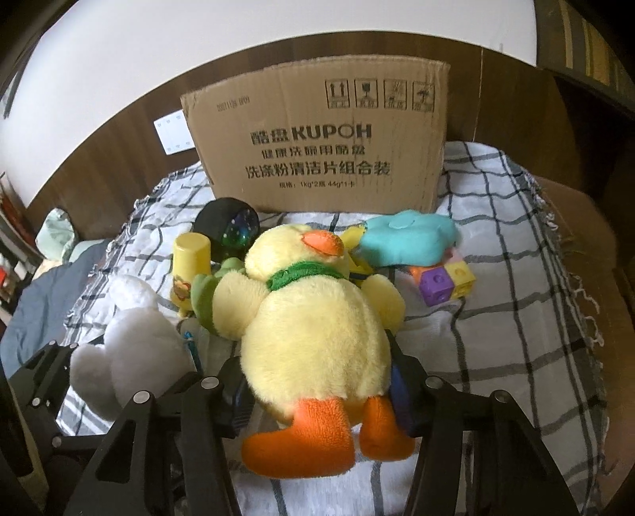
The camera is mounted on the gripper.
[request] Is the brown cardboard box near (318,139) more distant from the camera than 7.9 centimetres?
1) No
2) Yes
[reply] 2
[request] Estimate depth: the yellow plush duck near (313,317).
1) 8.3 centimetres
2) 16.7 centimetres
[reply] 1
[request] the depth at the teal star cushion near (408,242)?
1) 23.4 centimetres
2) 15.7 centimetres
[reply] 2
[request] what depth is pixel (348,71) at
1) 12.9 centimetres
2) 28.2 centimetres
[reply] 1
